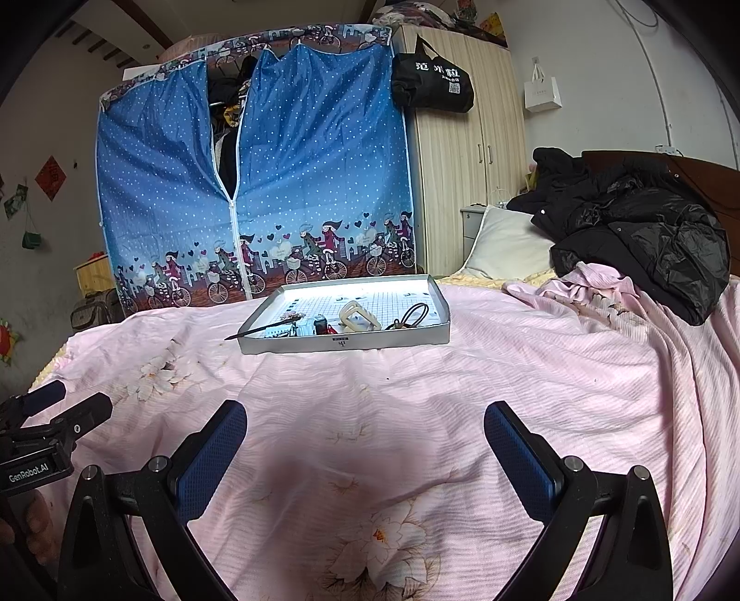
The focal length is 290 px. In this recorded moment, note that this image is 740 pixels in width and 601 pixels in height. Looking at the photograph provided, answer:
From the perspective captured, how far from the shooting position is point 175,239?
1.022 metres

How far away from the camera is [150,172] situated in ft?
2.919

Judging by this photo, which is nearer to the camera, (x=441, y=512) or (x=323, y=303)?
(x=441, y=512)

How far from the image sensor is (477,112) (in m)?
1.080

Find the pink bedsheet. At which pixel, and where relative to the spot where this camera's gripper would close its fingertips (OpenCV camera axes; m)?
[462, 393], offset (0.107, 0.043, 0.167)

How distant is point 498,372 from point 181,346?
550 mm

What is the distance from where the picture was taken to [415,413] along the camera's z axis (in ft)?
0.966

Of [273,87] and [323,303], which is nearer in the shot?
[323,303]

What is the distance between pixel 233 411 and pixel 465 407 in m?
0.242

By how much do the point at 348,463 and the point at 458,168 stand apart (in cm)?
138.4

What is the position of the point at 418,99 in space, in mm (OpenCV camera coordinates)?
(228, -955, 929)

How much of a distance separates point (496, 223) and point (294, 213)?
0.786m

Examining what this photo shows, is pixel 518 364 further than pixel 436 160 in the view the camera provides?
No

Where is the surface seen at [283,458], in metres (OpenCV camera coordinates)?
(-0.079, 0.131, 0.243)

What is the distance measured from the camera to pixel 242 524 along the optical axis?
0.168 meters

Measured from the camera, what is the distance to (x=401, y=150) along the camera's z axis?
1.104 m

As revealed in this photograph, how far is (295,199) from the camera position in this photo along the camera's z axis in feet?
3.499

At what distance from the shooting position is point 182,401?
1.087 feet
